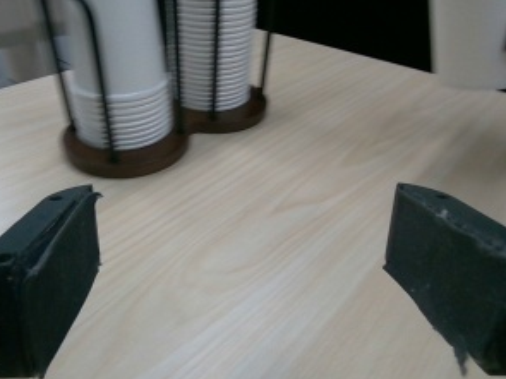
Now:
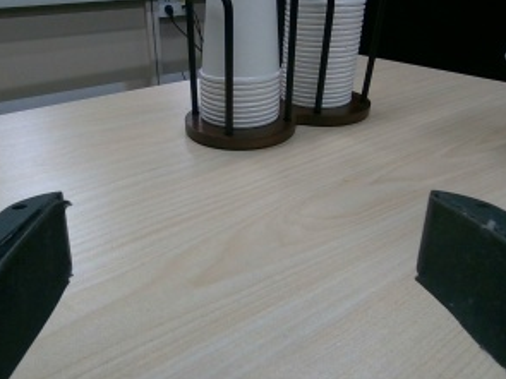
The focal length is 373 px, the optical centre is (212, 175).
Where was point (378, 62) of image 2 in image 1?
[274, 40]
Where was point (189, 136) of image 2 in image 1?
[69, 161]
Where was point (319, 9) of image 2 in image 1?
[205, 4]
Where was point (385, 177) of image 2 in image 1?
[287, 201]
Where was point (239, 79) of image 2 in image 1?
[116, 97]
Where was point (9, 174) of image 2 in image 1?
out of view
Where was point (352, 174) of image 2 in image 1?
[253, 200]
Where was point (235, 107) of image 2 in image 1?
[117, 127]
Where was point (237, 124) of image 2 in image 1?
[122, 146]
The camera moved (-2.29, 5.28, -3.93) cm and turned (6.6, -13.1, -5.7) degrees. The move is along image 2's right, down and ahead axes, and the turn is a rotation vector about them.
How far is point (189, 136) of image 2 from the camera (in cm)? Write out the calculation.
Match in image 1: (69, 161)
Lens distortion: small
Corrected for the turn = (69, 161) rotated by (-6.6, 13.1, 5.7) degrees = (160, 194)
Shift in y = 194 - 136 = 58 px
Pixels from centre = 194 - 175 = 19 px
Depth = (focal length × move down - pixels from centre × move ahead) / shift = (373 × 5.28 - 19 × (-3.93)) / 58 = (1969.44 - (-74.67)) / 58 = 2044.11 / 58 = 35.2 cm
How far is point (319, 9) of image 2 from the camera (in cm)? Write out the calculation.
Match in image 1: (205, 4)
Lens distortion: small
Corrected for the turn = (205, 4) rotated by (-6.6, 13.1, 5.7) degrees = (305, 54)
Shift in y = 54 - 9 = 45 px
Pixels from centre = 54 - 175 = -121 px
Depth = (focal length × move down - pixels from centre × move ahead) / shift = (373 × 5.28 - (-121) × (-3.93)) / 45 = (1969.44 - 475.53) / 45 = 1493.91 / 45 = 33.2 cm
